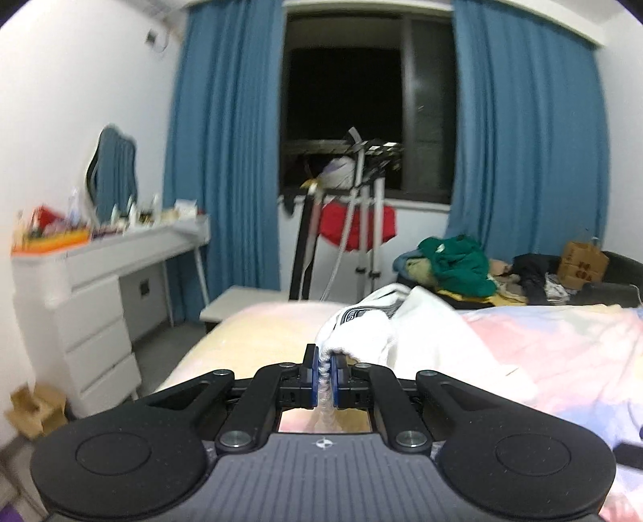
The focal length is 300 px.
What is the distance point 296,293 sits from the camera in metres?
1.220

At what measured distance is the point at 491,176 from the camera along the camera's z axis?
1623mm

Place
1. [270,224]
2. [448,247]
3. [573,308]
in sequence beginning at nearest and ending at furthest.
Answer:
[573,308] < [448,247] < [270,224]

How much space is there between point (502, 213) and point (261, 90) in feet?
5.864

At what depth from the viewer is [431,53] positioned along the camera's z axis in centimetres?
160.1

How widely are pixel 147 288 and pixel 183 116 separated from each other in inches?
49.31

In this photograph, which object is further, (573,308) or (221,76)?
(221,76)

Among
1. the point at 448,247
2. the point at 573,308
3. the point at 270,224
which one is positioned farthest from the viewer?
the point at 270,224

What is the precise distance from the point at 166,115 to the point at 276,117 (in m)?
0.833

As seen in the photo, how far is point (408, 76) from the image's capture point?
1.687 metres

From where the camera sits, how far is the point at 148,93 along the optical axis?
1.460 metres

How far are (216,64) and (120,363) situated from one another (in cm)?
199.3

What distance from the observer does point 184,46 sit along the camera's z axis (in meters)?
1.589

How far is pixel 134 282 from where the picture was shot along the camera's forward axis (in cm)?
169.8

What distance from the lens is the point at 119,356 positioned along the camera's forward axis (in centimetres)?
110.6

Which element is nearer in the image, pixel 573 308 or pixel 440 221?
pixel 573 308

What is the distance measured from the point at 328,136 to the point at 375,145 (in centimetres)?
95.3

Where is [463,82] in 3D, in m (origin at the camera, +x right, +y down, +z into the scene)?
(0.888, -1.266, 1.449)

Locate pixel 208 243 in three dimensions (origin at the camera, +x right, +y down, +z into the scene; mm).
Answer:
(-797, -261, 1977)

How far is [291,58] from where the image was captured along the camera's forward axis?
1811 millimetres

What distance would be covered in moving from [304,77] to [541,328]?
2.170 metres

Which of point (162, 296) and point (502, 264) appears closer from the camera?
point (502, 264)

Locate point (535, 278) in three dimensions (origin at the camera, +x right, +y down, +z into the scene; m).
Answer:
(1.152, -0.019, 1.347)
